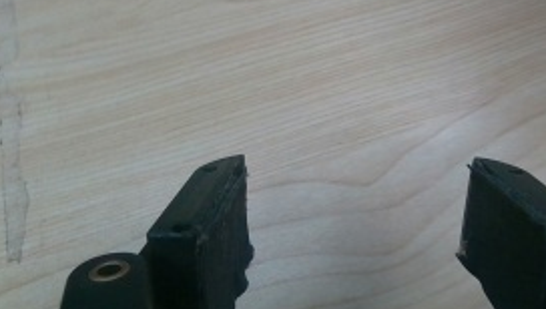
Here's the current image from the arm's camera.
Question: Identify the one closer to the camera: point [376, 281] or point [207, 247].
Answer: point [207, 247]

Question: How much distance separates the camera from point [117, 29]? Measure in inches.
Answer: about 8.1 inches

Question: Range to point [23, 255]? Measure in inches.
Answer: about 6.0 inches

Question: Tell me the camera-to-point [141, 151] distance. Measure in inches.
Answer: about 6.6 inches

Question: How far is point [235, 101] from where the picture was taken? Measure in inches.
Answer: about 6.8 inches

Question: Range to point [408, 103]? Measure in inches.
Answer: about 6.3 inches

